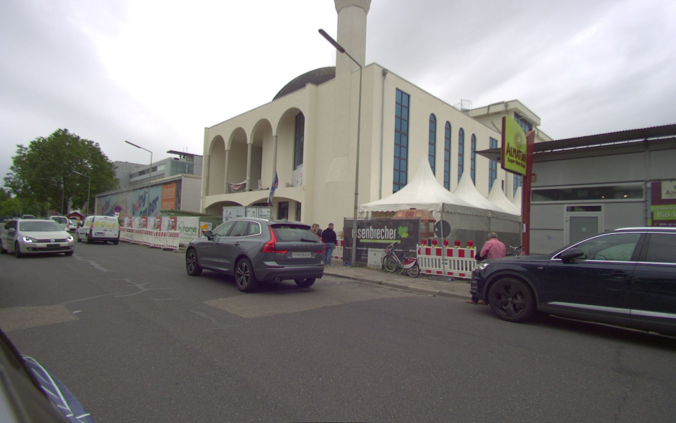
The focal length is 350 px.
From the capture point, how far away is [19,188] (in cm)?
7932

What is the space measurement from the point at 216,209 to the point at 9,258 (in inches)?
1018

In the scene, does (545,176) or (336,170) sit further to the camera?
(336,170)

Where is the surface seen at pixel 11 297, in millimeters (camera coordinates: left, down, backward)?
(6046, 1590, -6599)

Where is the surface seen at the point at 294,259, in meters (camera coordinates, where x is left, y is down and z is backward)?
(0.75, 0.96, -7.00)

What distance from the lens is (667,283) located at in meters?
4.80

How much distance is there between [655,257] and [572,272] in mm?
1017

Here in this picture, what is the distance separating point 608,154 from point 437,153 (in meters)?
14.9

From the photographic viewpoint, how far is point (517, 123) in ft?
38.6

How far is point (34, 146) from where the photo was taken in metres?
74.4

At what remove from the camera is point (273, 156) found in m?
28.9

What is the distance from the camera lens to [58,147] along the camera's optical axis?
76515mm

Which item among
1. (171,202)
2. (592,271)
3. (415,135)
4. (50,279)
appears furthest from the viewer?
(171,202)

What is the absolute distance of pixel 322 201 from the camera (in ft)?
81.6

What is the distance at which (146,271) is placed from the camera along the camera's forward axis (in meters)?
10.3

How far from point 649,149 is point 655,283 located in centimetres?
1005

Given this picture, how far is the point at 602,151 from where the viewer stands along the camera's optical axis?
1300cm

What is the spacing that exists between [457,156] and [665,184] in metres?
18.5

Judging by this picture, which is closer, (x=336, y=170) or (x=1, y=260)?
(x=1, y=260)

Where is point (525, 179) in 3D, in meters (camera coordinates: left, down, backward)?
(-8.15, -1.25, -14.88)

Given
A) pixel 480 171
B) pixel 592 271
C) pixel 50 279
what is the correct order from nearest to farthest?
pixel 592 271 → pixel 50 279 → pixel 480 171

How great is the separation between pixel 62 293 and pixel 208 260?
297 centimetres

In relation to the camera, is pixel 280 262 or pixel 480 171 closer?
pixel 280 262
